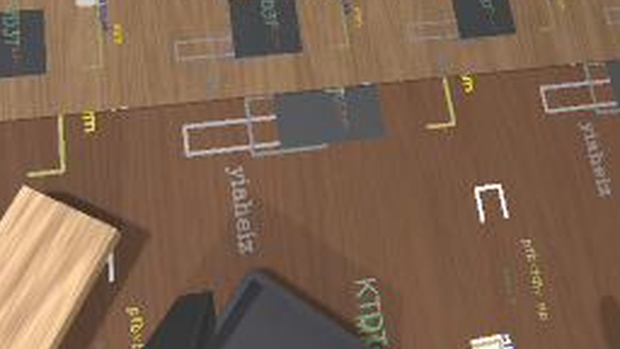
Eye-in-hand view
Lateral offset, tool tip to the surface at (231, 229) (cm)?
9.3cm left

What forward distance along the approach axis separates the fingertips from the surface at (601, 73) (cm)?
36.4cm

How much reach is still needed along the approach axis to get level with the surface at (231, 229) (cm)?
24.0cm

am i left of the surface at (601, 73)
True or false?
true

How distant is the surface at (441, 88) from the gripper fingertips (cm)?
35.8cm

